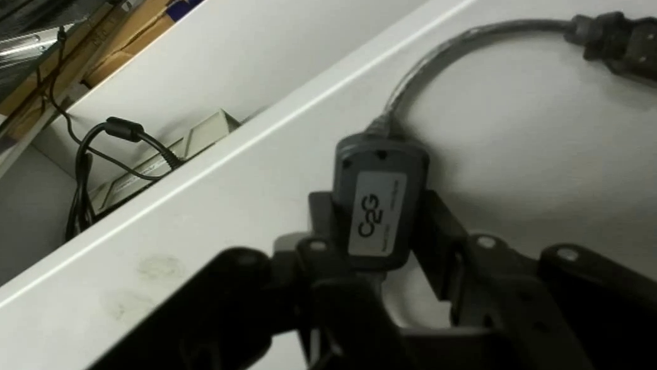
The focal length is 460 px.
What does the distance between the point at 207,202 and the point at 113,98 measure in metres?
0.368

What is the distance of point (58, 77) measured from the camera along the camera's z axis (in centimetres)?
52.4

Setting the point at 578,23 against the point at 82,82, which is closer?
the point at 578,23

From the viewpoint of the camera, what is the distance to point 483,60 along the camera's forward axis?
14.8 cm

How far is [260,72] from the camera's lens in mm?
473

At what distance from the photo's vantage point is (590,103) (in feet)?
0.512

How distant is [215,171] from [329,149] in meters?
0.041

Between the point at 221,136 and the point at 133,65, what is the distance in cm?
13.2

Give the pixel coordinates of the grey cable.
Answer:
[379, 195]

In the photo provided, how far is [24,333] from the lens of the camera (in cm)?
19.0

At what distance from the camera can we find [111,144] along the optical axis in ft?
1.494

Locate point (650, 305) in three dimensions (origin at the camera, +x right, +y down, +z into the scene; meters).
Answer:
(0.070, 0.026, 0.104)

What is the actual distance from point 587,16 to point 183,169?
0.142m

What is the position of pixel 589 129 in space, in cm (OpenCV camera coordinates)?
(8.7, -1.8, 16.1)

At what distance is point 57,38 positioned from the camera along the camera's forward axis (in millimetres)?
580

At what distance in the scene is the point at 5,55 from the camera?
0.622 metres

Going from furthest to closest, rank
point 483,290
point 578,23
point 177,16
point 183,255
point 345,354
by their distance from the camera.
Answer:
point 177,16, point 183,255, point 578,23, point 483,290, point 345,354

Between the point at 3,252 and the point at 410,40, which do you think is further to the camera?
the point at 3,252
